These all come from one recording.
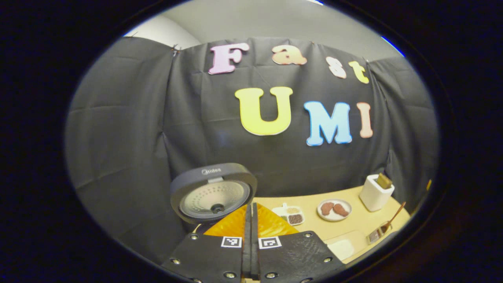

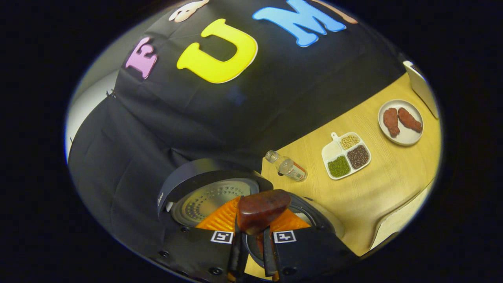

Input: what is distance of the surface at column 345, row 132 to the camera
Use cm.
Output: 40.3 cm
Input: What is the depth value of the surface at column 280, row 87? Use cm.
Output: 46.6 cm
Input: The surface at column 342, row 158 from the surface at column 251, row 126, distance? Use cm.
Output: 46.5 cm
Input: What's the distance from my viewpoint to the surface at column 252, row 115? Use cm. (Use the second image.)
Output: 60.7 cm
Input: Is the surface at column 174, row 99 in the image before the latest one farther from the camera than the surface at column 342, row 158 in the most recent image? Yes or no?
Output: yes
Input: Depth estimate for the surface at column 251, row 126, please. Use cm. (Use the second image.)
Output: 65.3 cm
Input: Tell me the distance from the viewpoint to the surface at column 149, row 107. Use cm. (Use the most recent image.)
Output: 61.9 cm
